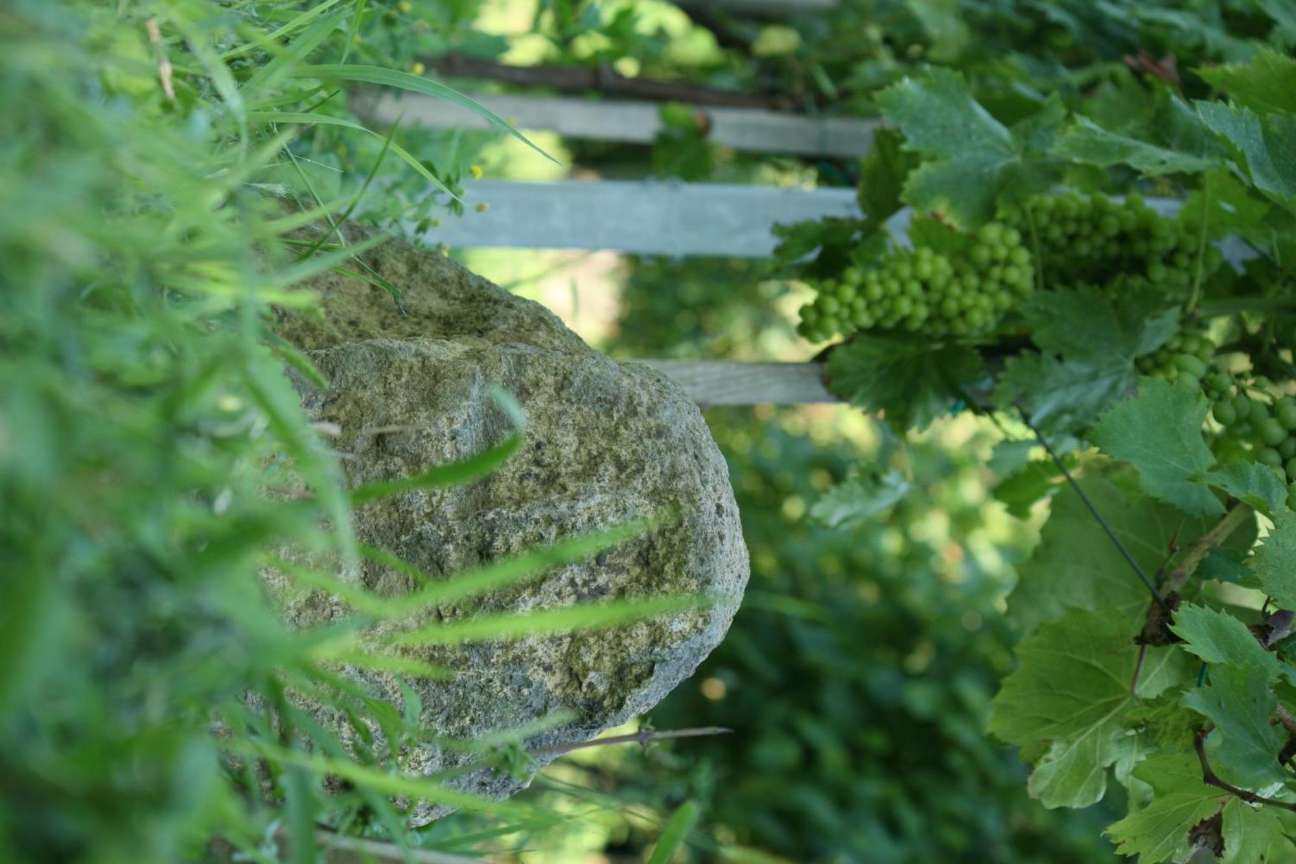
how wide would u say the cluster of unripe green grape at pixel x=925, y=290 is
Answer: roughly 7 centimeters
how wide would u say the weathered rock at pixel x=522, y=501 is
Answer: roughly 31 centimeters
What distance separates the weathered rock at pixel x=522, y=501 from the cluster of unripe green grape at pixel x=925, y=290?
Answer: They're about 52 centimeters apart.
